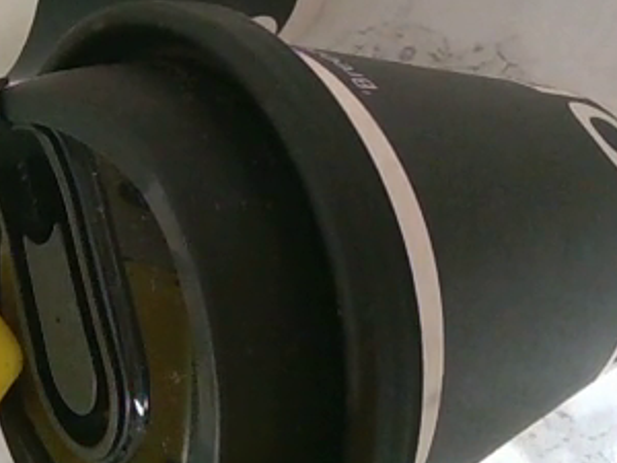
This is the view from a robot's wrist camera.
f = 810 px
depth of the spot at (x=103, y=342)
3.9in

Tell me how far it is between the spot at (x=402, y=208) and the spot at (x=103, y=342).
1.6in

What depth would a depth sensor at the camera report for the spot at (x=402, y=208)?
3.5in

Quick one: depth of the spot at (x=194, y=196)?
3.2in

Work out how far the spot at (x=484, y=424) is from the camera's viewpoint.
4.1in

